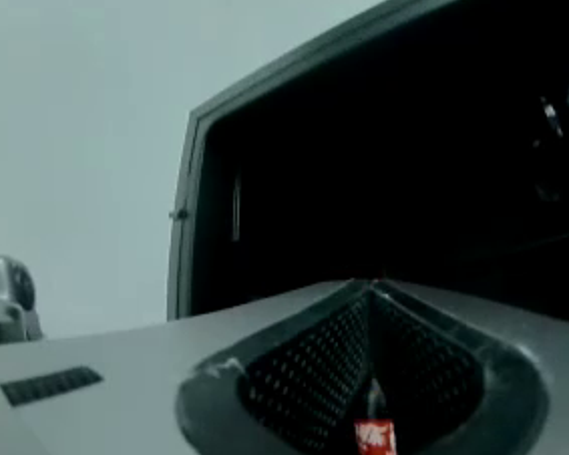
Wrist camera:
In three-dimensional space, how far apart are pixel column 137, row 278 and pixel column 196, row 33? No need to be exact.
around 69cm

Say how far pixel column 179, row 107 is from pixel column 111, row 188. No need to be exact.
around 28cm

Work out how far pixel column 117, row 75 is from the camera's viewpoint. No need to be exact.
around 62cm

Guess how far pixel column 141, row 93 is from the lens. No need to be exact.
around 67cm

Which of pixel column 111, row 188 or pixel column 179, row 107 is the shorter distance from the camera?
pixel column 111, row 188

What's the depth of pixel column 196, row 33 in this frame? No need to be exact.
around 81cm

